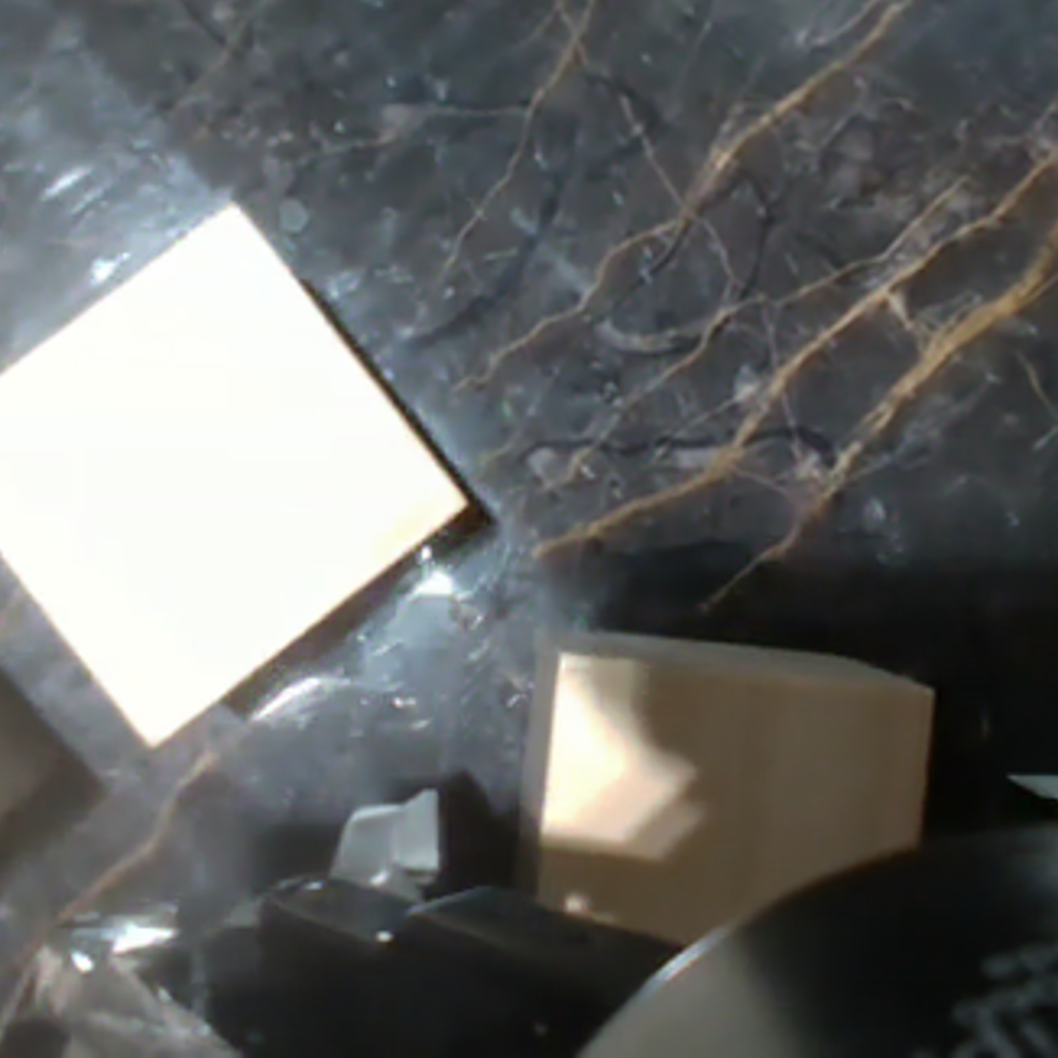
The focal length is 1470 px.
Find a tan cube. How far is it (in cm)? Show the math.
Location: (728, 761)
Opposite edges: (531, 776), (918, 815)
Apparent size = √((918 - 531)² + (815 - 776)²) = 389 px
Real size ≈ 4.8 cm
Distance = focal length × real size / apparent size = 1470 × 4.8 / 389 = 18.1 cm
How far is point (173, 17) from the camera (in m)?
0.235
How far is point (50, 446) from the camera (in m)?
0.183
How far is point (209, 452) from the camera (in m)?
0.184
